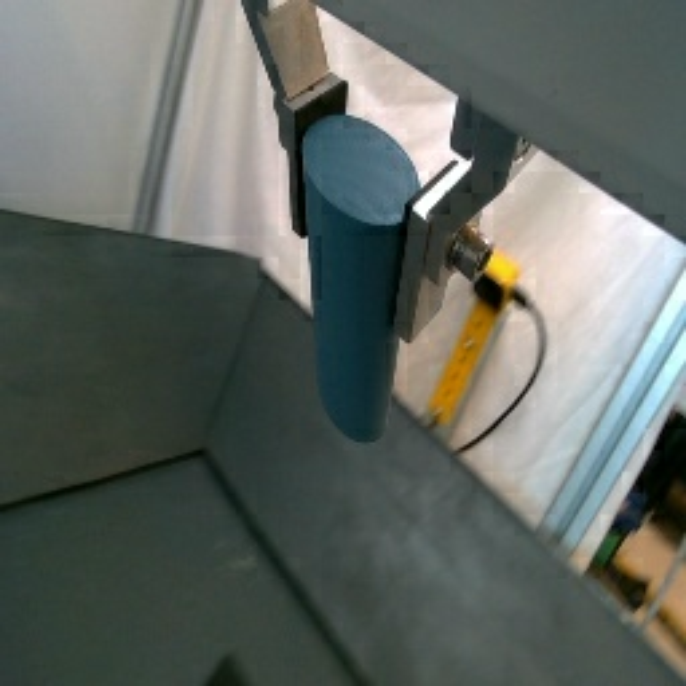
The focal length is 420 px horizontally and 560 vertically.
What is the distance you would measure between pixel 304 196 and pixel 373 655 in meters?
0.384

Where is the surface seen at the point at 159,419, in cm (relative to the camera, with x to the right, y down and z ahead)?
(-20.7, 6.5, 49.5)

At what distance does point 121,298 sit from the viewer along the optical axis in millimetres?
476

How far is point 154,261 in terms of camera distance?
0.514m

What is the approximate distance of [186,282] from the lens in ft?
1.793

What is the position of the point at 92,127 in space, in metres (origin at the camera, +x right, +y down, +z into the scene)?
(-0.513, -0.348, 0.880)

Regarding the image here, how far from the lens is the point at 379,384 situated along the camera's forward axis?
0.168 m

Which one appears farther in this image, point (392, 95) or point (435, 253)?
point (392, 95)

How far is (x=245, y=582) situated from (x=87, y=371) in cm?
23.5

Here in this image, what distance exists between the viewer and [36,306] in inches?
16.02

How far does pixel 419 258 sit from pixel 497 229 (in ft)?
1.611

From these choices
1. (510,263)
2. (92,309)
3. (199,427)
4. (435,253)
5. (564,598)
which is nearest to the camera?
(435,253)

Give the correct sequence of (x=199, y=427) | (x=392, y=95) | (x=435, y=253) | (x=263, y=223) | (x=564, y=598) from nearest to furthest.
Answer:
(x=435, y=253) → (x=564, y=598) → (x=199, y=427) → (x=392, y=95) → (x=263, y=223)

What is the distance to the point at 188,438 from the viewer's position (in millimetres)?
525

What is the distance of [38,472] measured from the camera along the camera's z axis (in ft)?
1.287

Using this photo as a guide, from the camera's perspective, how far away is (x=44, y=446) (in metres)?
0.399

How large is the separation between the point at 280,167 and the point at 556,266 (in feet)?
1.538

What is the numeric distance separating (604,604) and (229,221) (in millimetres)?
731

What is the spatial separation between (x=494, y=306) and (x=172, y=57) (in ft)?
2.575

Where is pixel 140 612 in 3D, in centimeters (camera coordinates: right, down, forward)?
(-17.0, 17.5, 36.5)

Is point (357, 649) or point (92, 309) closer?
point (357, 649)

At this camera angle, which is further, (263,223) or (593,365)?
(263,223)

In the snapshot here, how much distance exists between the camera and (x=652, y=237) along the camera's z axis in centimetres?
46.5
